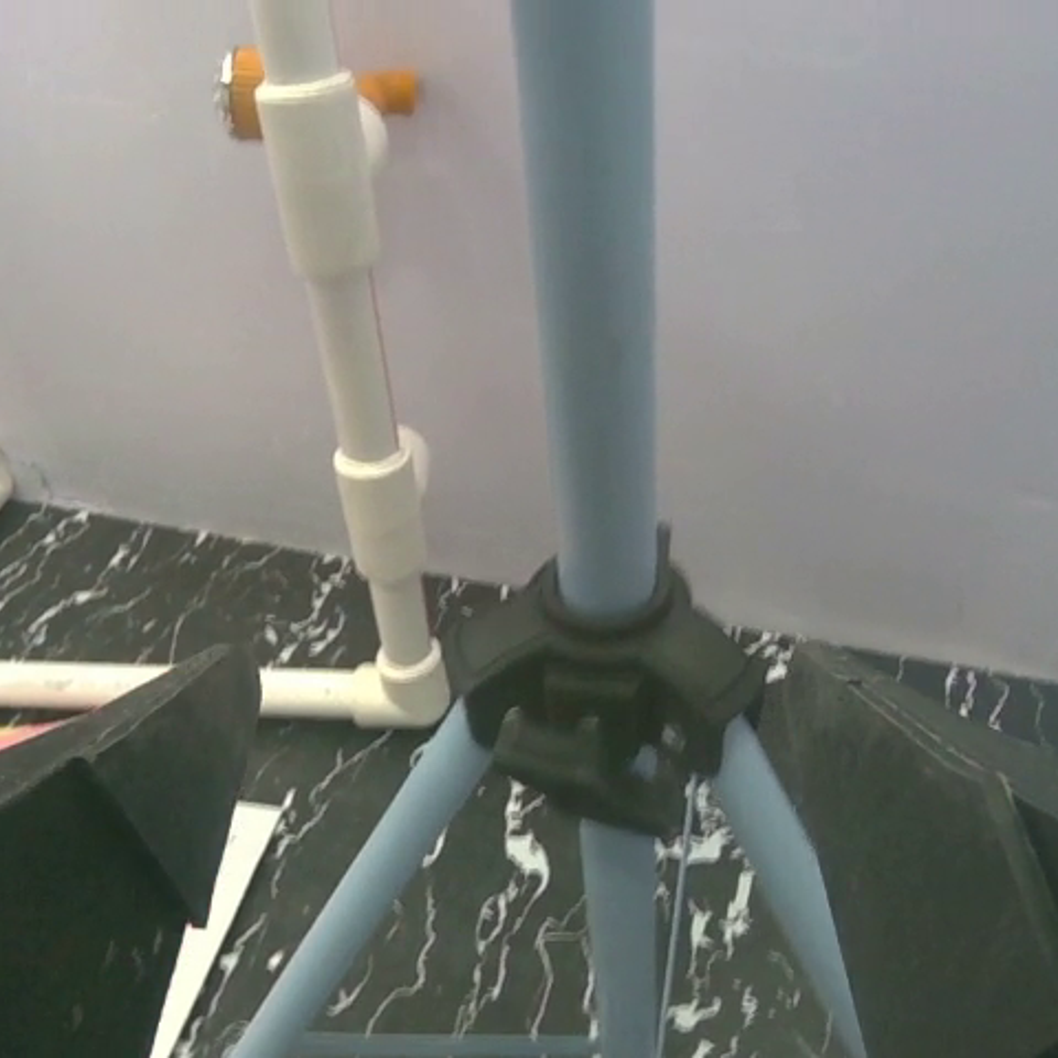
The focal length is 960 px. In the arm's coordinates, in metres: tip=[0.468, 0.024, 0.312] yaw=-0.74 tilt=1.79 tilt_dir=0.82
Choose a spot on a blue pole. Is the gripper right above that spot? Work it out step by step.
Blue pole: at (598, 331)
Spot straight below the gripper: (533, 796)
Error right in the picture ≈ 0.015 m
Error up in the picture ≈ 0.029 m
Picture right, in the arm's axes = (cos(yaw), sin(yaw)) = (cos(-0.74), sin(-0.74)) = (0.738, -0.674)
Picture up, in the arm's axes = (-sin(yaw), cos(yaw)) = (0.674, 0.738)
Move = error right · picture right + error up · picture up = 0.015 · (0.738, -0.674) + 0.029 · (0.674, 0.738) = (0.031, 0.011) m
Goal = tip + move = (0.468, 0.024) + (0.031, 0.011) = (0.499, 0.035) m
Distance to move = √(0.031² + 0.011²) = 0.033 m
Lined up (within 0.02 m)? 0.033 ≥ 0.02, so no
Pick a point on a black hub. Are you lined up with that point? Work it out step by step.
Black hub: at (605, 695)
Spot straight below the gripper: (533, 796)
Error right in the picture ≈ 0.014 m
Error up in the picture ≈ 0.017 m
Picture right, in the arm's axes = (cos(yaw), sin(yaw)) = (cos(-0.74), sin(-0.74)) = (0.738, -0.674)
Picture up, in the arm's axes = (-sin(yaw), cos(yaw)) = (0.674, 0.738)
Move = error right · picture right + error up · picture up = 0.014 · (0.738, -0.674) + 0.017 · (0.674, 0.738) = (0.022, 0.003) m
Goal = tip + move = (0.468, 0.024) + (0.022, 0.003) = (0.490, 0.027) m
Distance to move = √(0.022² + 0.003²) = 0.022 m
Lined up (within 0.02 m)? 0.022 ≥ 0.02, so no
